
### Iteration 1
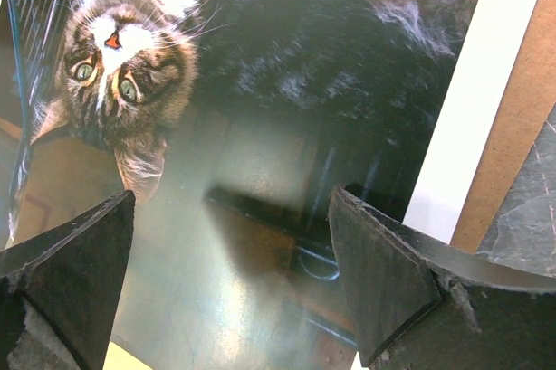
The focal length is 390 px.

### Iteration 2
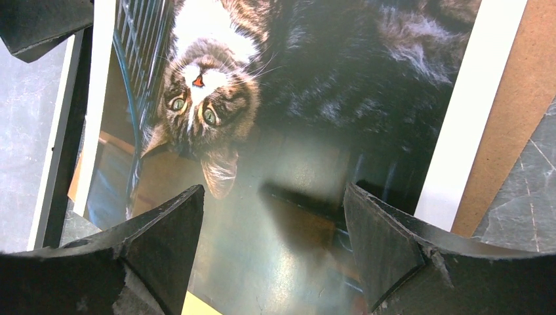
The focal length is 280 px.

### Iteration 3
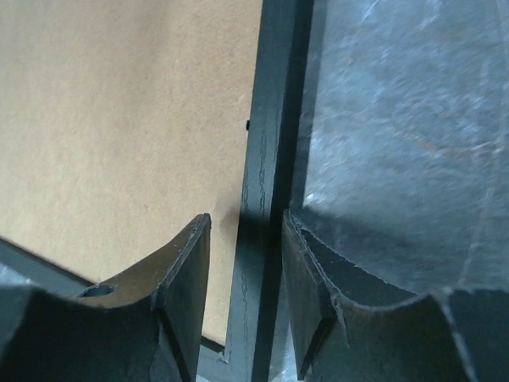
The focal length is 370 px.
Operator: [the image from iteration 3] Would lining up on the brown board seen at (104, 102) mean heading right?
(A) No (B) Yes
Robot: A
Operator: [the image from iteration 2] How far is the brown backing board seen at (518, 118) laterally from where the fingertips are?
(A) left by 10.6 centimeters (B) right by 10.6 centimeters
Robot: B
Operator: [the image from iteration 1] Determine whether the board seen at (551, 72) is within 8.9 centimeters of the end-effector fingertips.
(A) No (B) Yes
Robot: A
